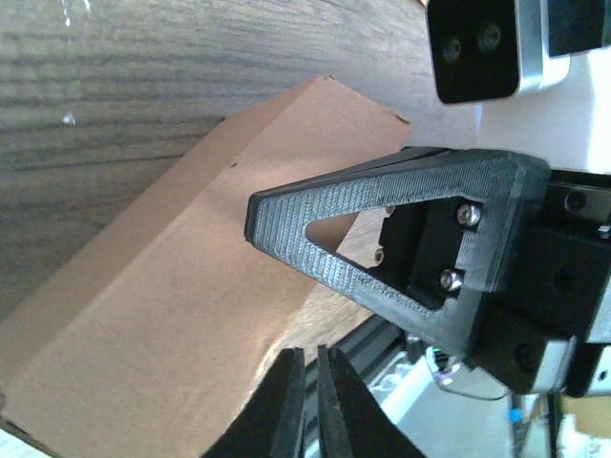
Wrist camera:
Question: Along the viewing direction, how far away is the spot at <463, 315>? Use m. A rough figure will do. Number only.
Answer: 0.12

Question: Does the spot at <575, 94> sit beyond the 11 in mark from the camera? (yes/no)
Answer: No.

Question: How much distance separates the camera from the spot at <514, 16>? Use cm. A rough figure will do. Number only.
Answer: 11

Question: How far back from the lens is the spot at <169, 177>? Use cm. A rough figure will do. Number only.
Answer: 19

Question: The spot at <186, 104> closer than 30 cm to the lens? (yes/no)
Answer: Yes.

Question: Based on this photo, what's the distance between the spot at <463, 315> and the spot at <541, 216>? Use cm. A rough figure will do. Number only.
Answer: 4

